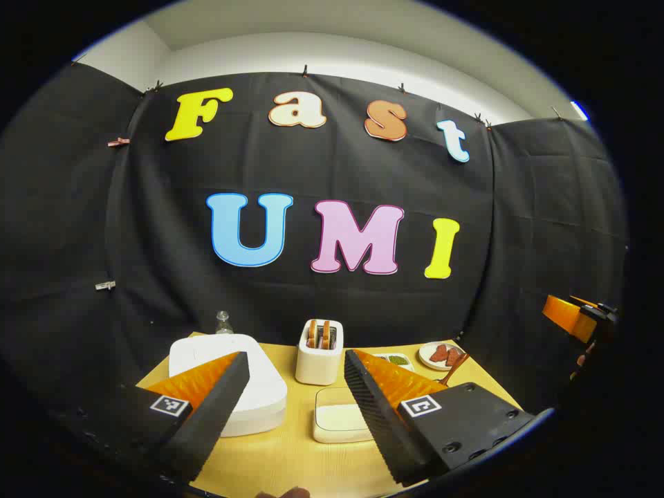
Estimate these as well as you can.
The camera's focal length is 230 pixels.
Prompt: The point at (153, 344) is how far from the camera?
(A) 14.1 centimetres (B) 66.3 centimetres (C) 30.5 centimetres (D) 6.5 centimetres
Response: B

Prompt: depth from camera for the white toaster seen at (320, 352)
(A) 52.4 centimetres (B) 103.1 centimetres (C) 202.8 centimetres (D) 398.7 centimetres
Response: A

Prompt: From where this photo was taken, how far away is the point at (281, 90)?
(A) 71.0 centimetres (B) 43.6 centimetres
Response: A

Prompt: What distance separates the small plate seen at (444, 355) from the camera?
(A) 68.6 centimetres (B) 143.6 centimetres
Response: A

